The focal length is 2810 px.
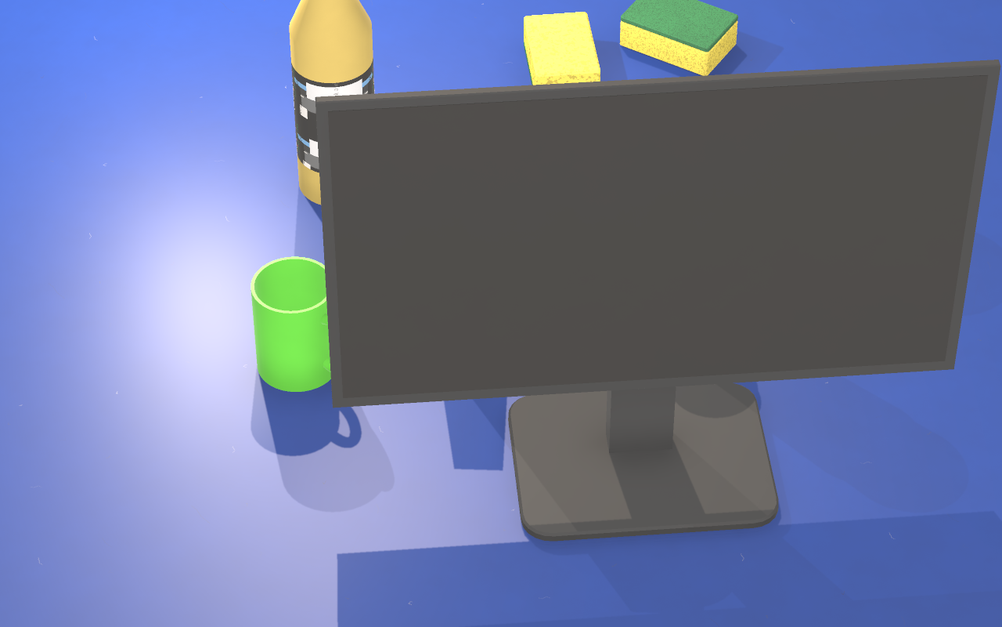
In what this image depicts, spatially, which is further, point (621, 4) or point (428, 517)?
point (621, 4)

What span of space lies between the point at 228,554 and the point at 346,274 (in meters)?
0.277

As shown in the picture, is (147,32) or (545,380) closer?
(545,380)

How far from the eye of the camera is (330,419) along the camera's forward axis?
246.7 cm

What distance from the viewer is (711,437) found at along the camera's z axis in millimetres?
2437

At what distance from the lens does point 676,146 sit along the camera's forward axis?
7.159 feet

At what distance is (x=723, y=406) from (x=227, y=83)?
0.663 metres

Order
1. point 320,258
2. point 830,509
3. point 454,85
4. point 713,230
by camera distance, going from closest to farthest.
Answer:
point 713,230 → point 830,509 → point 320,258 → point 454,85

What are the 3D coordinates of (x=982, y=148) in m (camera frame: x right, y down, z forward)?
(0.379, -0.130, 2.212)

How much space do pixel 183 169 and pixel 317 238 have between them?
0.168 metres

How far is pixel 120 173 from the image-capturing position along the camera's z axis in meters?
2.712

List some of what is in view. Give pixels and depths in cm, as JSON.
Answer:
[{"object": "sponge", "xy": [560, 48], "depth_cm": 279.7}]

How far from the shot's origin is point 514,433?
96.09 inches

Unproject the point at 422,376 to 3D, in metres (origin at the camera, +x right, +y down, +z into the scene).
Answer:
(-0.065, 0.052, 2.327)

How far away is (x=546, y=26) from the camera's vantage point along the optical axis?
2.824 metres

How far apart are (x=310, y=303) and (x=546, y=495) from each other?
0.294 meters

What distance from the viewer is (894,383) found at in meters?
2.501

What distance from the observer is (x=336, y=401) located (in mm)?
2339
